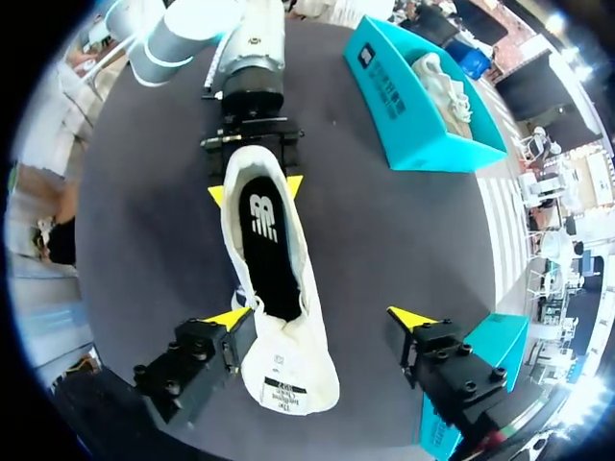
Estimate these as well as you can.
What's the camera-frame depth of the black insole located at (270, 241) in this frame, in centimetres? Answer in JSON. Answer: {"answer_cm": 23.5}
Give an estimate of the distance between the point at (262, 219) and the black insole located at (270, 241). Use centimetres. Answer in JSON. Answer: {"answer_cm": 2.8}
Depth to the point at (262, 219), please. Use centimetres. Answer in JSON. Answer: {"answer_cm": 23.5}
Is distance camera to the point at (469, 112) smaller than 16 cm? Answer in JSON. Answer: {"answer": false}
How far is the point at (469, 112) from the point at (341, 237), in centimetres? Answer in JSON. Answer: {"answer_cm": 45.4}
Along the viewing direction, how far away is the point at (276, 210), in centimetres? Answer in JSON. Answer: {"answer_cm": 23.4}
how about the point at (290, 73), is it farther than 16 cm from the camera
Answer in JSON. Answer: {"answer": true}
